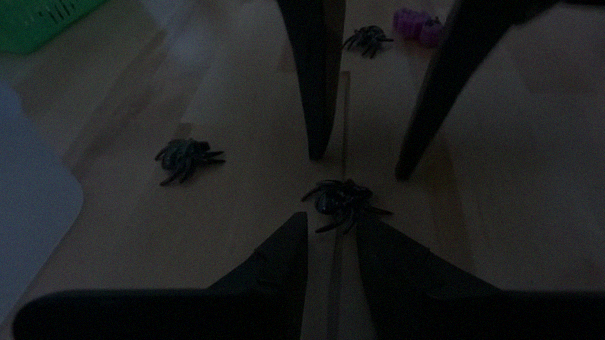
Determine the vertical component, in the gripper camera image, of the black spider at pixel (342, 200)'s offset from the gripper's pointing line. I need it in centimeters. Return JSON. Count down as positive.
{"down_cm": -0.6}
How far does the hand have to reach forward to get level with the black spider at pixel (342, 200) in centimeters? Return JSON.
{"result_cm": 0.9}
